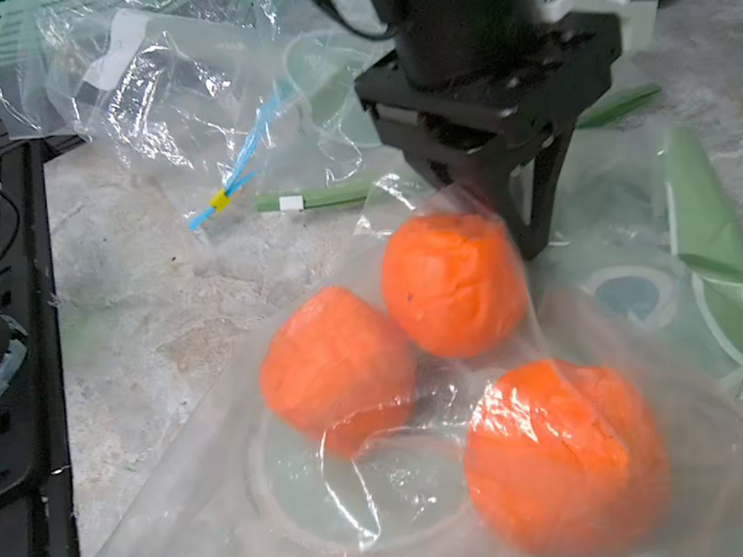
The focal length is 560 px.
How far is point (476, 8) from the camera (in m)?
0.20
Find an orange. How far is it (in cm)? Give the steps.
Location: (340, 361)
Endpoints: (281, 326), (403, 423)
Span in the image = √((403 - 281)² + (423 - 326)²) = 156 px
True span ≈ 6.3 cm
Depth = focal length × true span / span in the image = 560 × 6.3 / 156 = 22.6 cm
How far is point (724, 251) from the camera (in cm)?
26.1
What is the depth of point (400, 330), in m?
0.23
